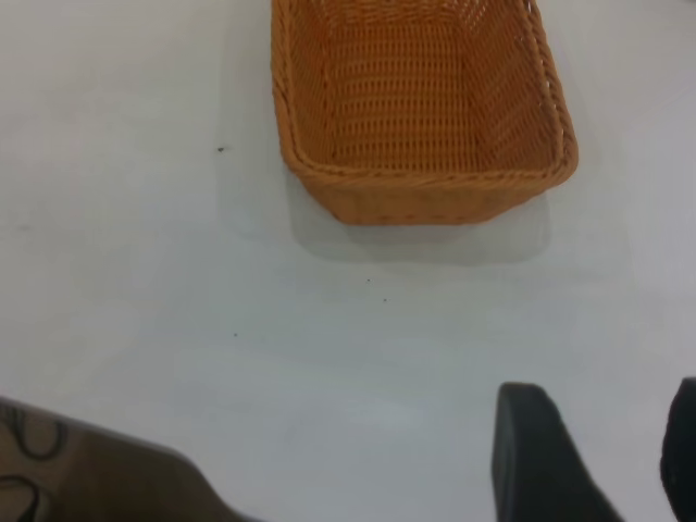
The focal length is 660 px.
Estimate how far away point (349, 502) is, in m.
0.404
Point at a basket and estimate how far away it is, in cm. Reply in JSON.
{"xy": [421, 113], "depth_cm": 55.8}
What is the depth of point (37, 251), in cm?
49.0
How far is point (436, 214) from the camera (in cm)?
47.3
